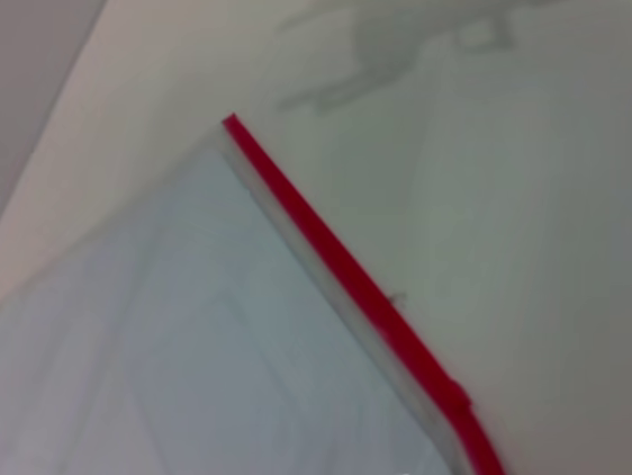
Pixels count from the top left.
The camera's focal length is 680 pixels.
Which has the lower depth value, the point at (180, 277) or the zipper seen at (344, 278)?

I'd say the zipper seen at (344, 278).

